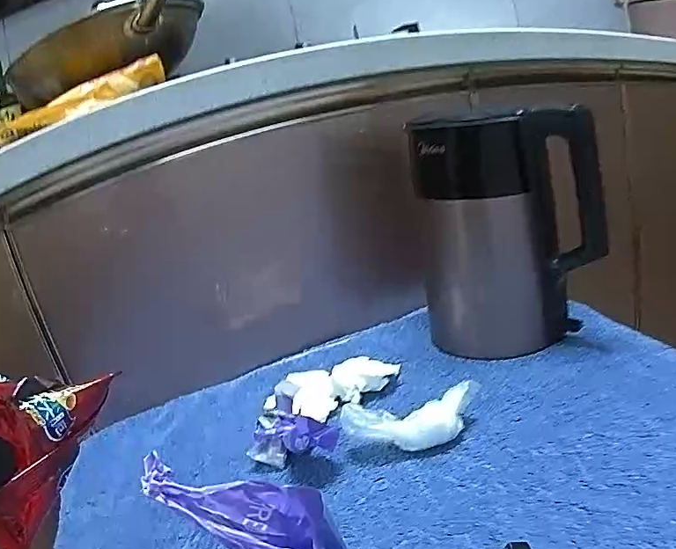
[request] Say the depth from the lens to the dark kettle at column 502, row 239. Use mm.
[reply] 489 mm
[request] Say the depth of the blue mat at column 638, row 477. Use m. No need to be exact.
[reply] 0.31 m
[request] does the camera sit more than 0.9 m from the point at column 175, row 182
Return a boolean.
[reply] false
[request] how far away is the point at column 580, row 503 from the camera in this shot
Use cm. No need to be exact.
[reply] 30 cm
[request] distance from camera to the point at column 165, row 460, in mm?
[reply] 481 mm
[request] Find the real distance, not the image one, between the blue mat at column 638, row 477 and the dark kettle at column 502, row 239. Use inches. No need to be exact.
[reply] 10 in
